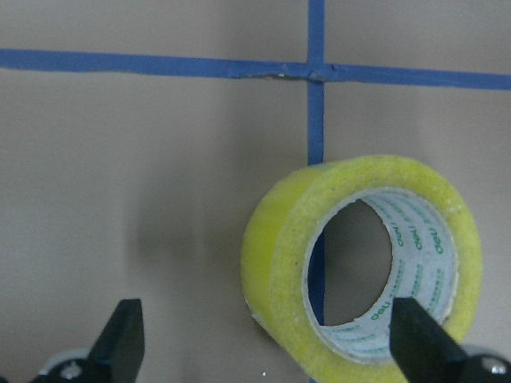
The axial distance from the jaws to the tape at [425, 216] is 5 cm.
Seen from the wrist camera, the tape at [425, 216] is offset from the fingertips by 8 cm to the right.
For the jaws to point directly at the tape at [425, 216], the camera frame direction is up.
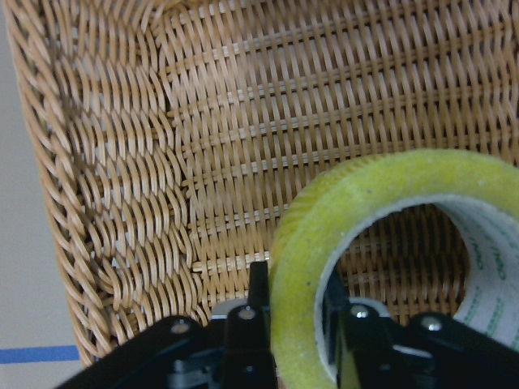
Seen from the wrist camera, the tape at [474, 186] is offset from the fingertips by 6 cm to the right.
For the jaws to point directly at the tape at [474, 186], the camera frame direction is up.
